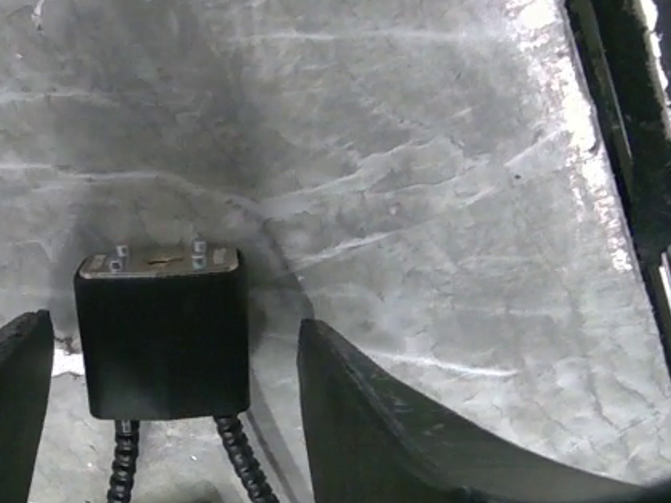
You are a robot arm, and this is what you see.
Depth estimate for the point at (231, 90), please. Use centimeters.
about 13.4 centimeters
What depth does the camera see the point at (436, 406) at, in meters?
about 0.100 meters
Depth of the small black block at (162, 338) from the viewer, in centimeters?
about 13.1 centimeters
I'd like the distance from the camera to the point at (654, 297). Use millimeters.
about 156 millimeters
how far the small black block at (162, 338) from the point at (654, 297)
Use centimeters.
about 10.1 centimeters
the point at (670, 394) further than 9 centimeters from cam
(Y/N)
Y
